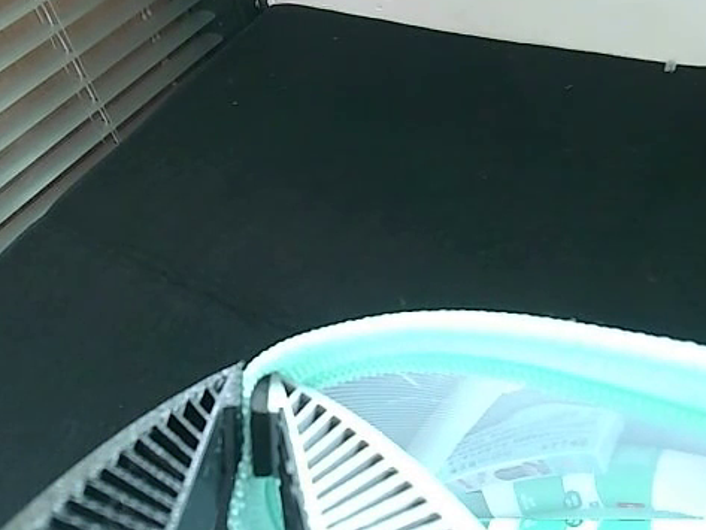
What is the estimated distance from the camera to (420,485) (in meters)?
0.097

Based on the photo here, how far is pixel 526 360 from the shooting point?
0.138 metres

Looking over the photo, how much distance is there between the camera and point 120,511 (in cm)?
8.8

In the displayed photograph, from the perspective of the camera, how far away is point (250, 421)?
0.123 meters

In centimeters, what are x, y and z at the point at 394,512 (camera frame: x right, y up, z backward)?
(0.6, -3.3, -9.1)

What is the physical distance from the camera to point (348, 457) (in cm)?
10.0

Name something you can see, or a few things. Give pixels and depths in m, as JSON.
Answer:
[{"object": "pouch", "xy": [505, 363], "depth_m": 0.139}]

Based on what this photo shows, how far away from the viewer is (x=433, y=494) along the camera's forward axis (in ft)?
0.314

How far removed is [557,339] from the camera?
135 mm

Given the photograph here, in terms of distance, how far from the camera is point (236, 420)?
0.401 ft
